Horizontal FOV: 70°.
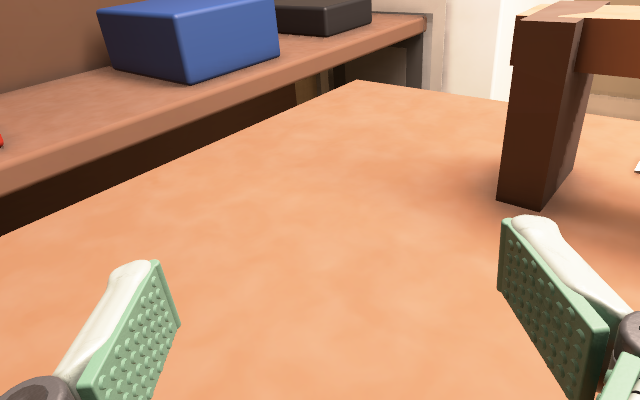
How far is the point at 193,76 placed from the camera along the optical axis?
92.5 centimetres

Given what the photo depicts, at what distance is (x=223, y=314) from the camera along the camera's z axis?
1.073 feet

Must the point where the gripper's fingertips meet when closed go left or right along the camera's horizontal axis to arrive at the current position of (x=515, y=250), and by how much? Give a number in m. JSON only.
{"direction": "right", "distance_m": 0.047}

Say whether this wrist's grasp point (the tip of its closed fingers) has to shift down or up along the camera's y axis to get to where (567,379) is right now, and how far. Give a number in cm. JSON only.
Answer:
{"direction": "down", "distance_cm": 1.8}

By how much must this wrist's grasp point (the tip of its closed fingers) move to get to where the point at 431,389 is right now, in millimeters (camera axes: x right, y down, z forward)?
(60, 87, 126)

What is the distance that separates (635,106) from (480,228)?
2.507m

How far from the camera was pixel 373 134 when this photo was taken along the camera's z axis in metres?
0.590

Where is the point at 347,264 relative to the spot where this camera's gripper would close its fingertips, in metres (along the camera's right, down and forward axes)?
(0.018, 0.030, 0.230)

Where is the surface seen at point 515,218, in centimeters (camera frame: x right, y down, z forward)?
(5.3, 0.5, 12.4)

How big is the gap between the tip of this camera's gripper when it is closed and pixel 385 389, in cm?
16.0

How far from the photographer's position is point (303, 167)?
523 millimetres

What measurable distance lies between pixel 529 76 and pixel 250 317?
284 millimetres

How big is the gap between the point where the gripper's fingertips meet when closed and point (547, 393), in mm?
191

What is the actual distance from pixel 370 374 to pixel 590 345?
0.654 feet

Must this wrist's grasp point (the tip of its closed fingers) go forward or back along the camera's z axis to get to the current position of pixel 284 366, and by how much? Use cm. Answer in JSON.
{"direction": "forward", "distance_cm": 14.9}

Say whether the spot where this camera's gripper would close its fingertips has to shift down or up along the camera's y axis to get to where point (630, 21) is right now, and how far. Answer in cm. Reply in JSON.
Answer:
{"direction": "up", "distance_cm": 14.7}

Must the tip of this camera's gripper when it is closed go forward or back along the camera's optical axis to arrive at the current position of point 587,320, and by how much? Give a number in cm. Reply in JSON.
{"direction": "back", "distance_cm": 4.4}

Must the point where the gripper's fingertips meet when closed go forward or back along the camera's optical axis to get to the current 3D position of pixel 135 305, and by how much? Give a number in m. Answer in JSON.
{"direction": "back", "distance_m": 0.021}

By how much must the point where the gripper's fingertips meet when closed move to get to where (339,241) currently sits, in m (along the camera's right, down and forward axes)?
(0.013, 0.015, 0.258)

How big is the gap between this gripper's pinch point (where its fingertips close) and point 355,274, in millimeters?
223
